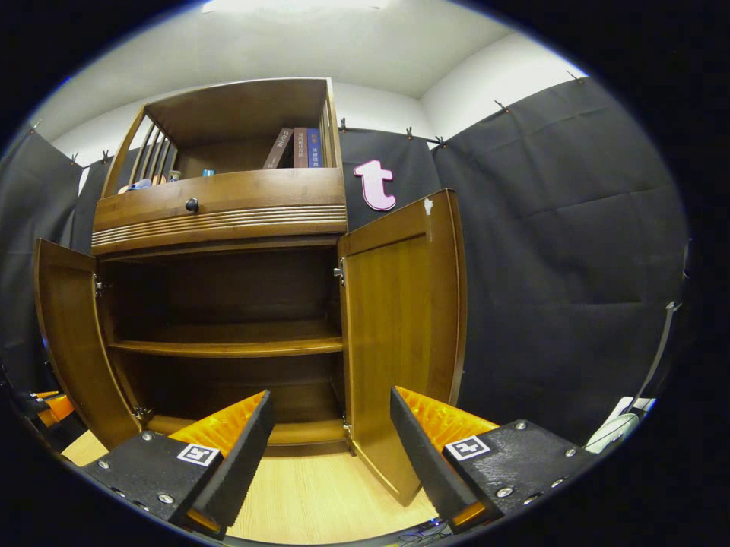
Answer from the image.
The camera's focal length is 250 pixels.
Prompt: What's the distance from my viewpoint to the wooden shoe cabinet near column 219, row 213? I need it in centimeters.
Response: 37.2 centimetres

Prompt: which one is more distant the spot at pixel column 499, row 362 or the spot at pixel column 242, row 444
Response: the spot at pixel column 499, row 362

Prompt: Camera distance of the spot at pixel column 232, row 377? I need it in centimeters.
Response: 70.6 centimetres

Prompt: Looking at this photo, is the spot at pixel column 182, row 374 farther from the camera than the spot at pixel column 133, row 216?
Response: yep

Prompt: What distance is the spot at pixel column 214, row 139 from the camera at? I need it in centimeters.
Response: 69.9 centimetres

